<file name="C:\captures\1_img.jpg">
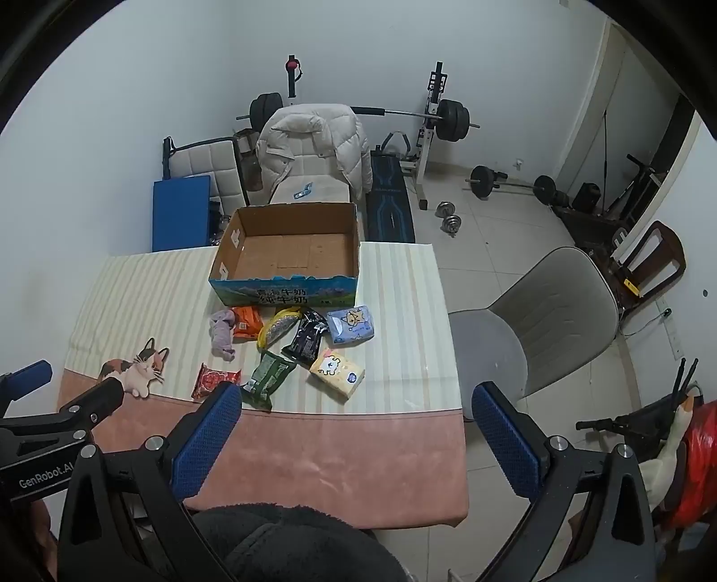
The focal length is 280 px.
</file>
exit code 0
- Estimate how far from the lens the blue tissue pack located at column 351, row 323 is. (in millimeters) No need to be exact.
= 571
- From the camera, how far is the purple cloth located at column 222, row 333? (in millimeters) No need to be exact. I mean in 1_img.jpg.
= 544
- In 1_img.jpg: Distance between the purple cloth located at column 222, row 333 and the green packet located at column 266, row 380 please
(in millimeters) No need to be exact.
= 152
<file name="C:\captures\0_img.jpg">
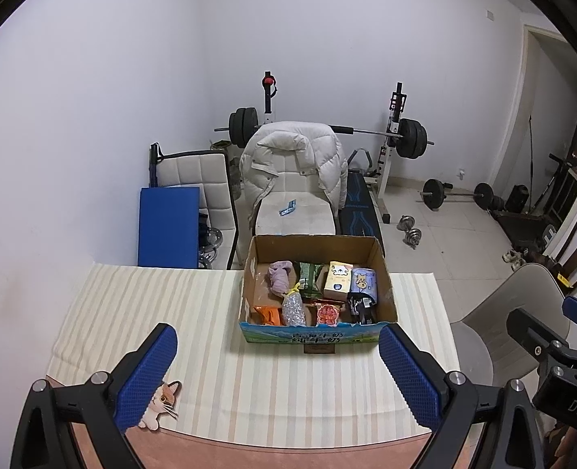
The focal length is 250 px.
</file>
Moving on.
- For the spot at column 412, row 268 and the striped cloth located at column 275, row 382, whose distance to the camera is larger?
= spot at column 412, row 268
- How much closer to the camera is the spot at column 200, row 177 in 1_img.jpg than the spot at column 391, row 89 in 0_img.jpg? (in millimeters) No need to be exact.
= 674
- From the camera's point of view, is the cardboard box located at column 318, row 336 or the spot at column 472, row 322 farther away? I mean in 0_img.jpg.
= spot at column 472, row 322
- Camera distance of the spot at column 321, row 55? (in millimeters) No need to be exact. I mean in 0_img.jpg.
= 1518
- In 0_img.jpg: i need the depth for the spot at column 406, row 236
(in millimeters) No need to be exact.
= 1701
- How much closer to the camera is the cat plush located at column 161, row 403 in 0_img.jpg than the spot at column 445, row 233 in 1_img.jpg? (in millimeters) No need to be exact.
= 1346
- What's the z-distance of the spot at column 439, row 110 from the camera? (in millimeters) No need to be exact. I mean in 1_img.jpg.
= 1425
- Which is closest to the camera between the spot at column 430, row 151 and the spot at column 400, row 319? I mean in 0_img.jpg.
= spot at column 400, row 319
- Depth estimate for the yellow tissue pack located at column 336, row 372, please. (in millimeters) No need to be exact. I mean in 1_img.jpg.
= 501
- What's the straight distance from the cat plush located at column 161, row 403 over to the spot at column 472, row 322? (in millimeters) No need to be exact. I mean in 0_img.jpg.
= 1107
